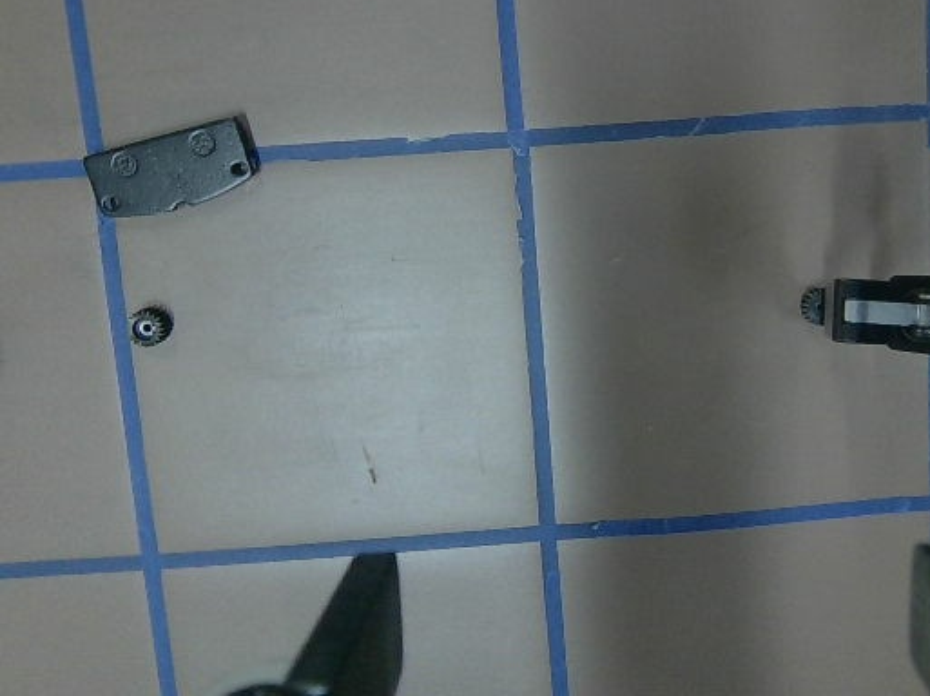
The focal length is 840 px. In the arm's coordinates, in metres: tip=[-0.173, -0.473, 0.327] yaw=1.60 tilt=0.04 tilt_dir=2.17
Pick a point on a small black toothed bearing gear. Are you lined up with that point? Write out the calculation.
Small black toothed bearing gear: at (151, 325)
Going straight down, the gripper lands at: (591, 310)
Gap right in the image ≈ -0.253 m
Gap up in the image ≈ 0.000 m
Image right, in the arm's axes = (cos(yaw), sin(yaw)) = (cos(1.60), sin(1.60)) = (-0.029, 1.000)
Image up, in the arm's axes = (-sin(yaw), cos(yaw)) = (-1.000, -0.029)
Move = gap right × image right + gap up × image up = -0.253 × (-0.029, 1.000) + 0.000 × (-1.000, -0.029) = (0.007, -0.253) m
New position = tip + move = (-0.173, -0.473) + (0.007, -0.253) = (-0.166, -0.726) m
Distance to move = √(0.007² + (-0.253)²) = 0.253 m
Lined up (within 0.02 m)? 0.253 ≥ 0.02, so no
